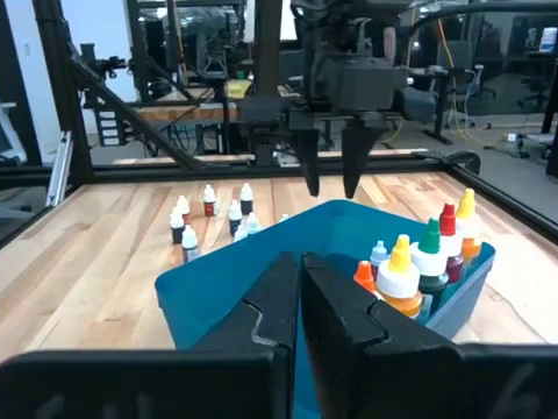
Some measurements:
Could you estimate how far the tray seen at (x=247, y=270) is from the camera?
about 38 cm
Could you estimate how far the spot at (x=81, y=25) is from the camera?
about 328 cm
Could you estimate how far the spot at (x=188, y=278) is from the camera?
about 33 cm
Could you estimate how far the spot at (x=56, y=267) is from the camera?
about 46 cm
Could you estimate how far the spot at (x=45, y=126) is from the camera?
about 317 cm
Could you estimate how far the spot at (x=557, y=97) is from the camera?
about 390 cm
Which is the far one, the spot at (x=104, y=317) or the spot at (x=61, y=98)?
the spot at (x=61, y=98)
